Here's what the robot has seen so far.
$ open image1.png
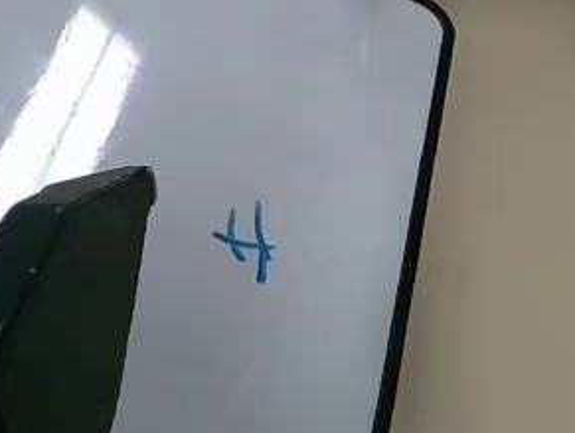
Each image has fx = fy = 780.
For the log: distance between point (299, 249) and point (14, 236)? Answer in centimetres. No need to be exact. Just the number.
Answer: 14
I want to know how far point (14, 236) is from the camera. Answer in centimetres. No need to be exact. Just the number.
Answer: 8
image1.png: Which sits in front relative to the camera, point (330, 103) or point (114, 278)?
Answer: point (114, 278)
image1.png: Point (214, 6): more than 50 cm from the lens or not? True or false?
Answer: False
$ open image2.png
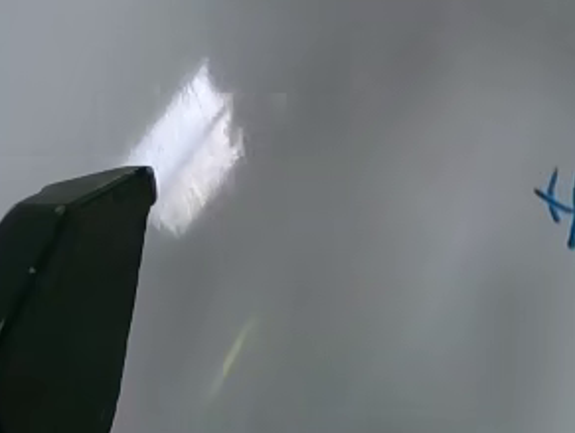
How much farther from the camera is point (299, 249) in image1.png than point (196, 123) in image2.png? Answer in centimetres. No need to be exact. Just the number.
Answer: 3
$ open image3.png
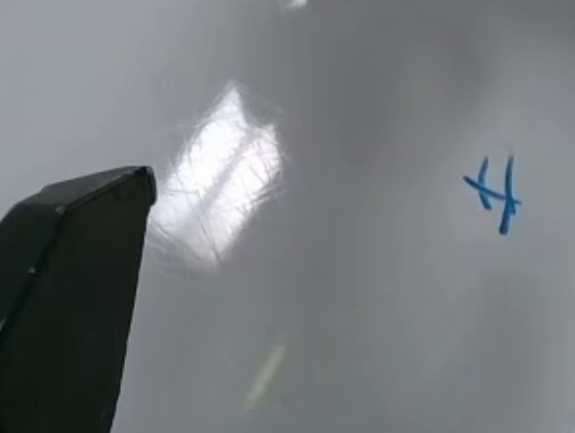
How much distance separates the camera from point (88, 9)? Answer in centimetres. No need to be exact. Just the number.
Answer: 19
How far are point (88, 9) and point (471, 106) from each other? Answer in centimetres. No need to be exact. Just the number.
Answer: 10
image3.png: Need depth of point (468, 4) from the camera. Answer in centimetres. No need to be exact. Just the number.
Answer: 22
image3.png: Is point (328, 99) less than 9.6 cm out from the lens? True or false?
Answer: False
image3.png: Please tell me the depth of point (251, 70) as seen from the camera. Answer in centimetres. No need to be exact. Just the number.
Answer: 20
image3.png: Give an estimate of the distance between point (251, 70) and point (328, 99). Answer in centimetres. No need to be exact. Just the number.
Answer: 2
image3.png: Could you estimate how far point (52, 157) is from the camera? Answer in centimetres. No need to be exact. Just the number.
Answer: 18
